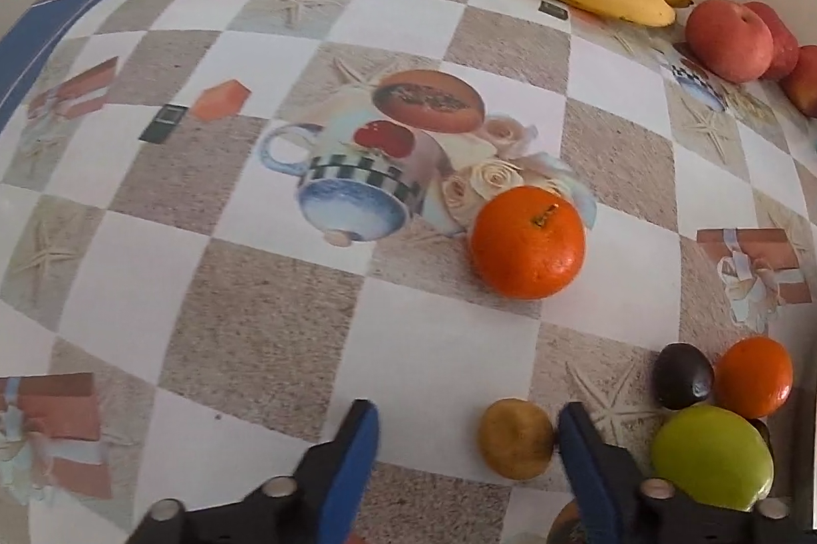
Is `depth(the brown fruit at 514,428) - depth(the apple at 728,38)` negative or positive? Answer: negative
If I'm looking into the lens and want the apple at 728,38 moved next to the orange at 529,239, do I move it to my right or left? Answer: right
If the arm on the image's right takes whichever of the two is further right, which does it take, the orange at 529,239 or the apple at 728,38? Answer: the apple
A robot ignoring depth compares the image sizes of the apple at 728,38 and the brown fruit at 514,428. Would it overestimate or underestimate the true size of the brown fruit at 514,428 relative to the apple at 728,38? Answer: overestimate
